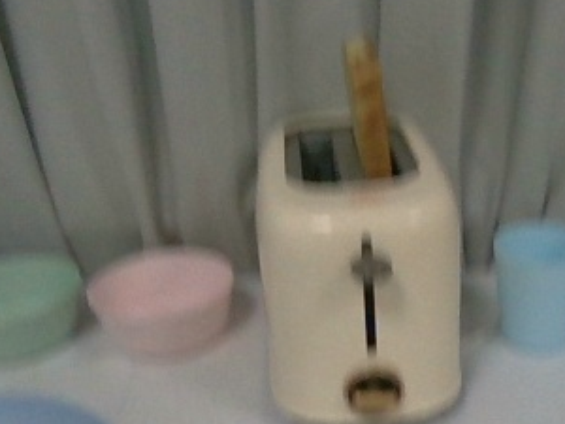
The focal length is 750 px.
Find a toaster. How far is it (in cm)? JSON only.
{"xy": [360, 260], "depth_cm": 42.9}
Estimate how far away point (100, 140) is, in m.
0.62
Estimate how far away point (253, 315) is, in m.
0.65
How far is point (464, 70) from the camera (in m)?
0.57
